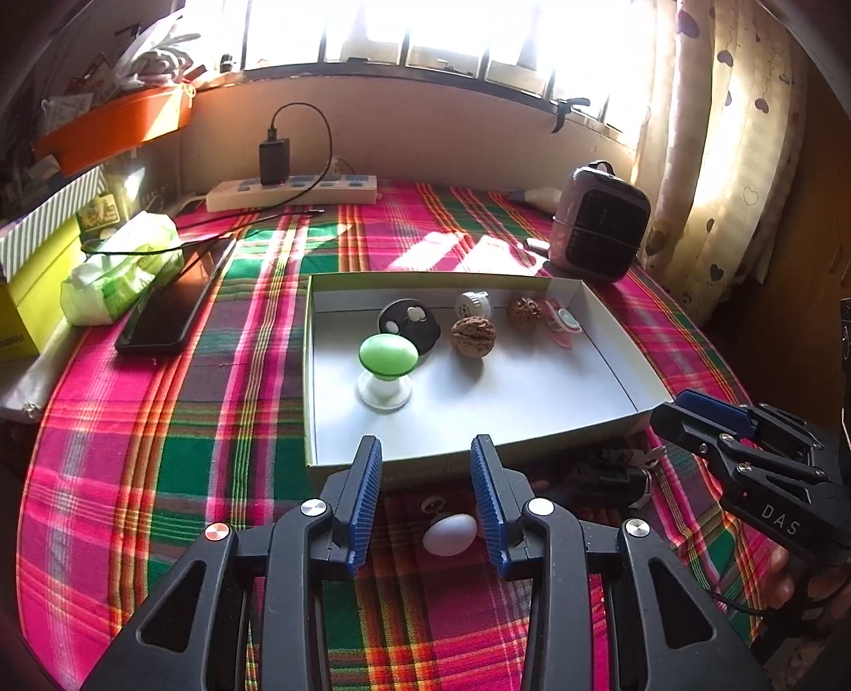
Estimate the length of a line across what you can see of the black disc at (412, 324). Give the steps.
True span ≈ 4.2 cm
Edge pixels: (384, 308), (437, 339)
Apparent span = √((437 - 384)² + (339 - 308)²) = 61 px
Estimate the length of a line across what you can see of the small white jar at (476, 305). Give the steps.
True span ≈ 2.7 cm
Edge pixels: (455, 305), (491, 305)
Apparent span = 491 - 455 = 36 px
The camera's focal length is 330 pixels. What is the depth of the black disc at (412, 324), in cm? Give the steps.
Distance from the camera = focal length × true span / apparent span = 330 × 4.2 / 61 = 22.7 cm
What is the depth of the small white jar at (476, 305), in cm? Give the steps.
Distance from the camera = focal length × true span / apparent span = 330 × 2.7 / 36 = 24.8 cm
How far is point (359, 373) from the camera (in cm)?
20.7
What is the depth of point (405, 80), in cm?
39.7
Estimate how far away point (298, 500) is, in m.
0.15
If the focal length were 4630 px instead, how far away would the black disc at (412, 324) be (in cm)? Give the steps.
Distance from the camera = focal length × true span / apparent span = 4630 × 4.2 / 61 = 318.8 cm
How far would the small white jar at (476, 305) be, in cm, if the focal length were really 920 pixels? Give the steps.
Distance from the camera = focal length × true span / apparent span = 920 × 2.7 / 36 = 69.0 cm
